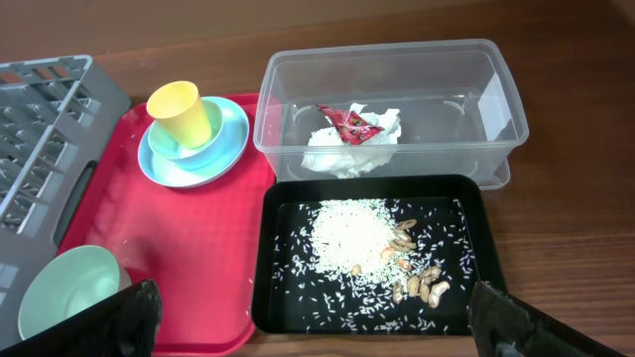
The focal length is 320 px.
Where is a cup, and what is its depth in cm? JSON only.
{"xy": [175, 107], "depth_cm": 46.7}
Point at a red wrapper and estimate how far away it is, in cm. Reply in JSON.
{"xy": [355, 130], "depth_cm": 44.4}
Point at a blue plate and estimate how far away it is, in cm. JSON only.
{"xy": [160, 169], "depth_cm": 50.8}
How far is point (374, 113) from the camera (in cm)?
51.3
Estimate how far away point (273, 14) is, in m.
0.71
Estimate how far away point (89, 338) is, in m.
0.07
